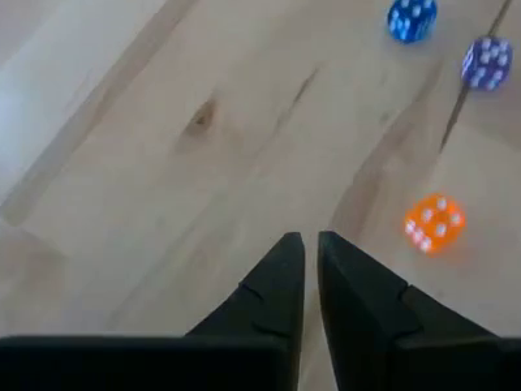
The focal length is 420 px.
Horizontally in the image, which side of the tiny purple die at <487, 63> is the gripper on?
Left
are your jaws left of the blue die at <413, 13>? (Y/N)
Y
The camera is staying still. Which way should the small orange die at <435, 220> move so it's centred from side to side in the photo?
Left
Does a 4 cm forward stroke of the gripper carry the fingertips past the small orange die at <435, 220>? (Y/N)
Y
